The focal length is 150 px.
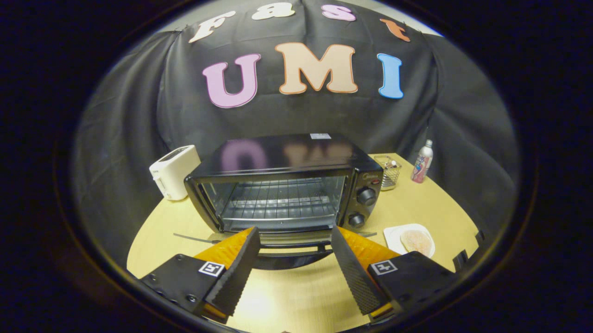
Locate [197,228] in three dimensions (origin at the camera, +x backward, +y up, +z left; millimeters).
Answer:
(-305, -169, 270)

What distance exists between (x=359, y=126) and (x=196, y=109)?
80.7 centimetres

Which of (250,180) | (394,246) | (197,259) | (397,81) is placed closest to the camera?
(197,259)

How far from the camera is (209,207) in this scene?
241 millimetres

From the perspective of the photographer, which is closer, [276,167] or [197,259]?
[197,259]

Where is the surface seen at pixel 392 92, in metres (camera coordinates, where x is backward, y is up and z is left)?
(-0.556, 0.462, -0.463)

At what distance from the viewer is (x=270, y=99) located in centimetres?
57.0

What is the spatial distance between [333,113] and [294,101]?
18.3cm

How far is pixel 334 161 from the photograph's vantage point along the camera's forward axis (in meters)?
0.24

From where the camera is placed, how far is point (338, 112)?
2.032 ft

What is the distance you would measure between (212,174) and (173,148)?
757 millimetres

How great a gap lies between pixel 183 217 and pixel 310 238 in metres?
0.37

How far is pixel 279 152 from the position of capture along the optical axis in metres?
0.28

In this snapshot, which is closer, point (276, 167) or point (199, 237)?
point (276, 167)

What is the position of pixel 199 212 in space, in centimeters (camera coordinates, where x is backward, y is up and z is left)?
(-24.2, -8.9, 19.7)

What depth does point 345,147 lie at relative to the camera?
0.29 metres

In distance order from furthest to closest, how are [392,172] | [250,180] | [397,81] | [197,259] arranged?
[397,81]
[392,172]
[250,180]
[197,259]

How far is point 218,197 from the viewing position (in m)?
0.28

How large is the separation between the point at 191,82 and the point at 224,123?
0.35 m

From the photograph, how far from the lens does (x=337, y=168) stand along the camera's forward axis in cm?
21.8

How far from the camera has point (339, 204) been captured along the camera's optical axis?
26.0 cm

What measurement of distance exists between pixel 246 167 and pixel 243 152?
0.07 metres

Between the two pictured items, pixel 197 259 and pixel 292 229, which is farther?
pixel 292 229
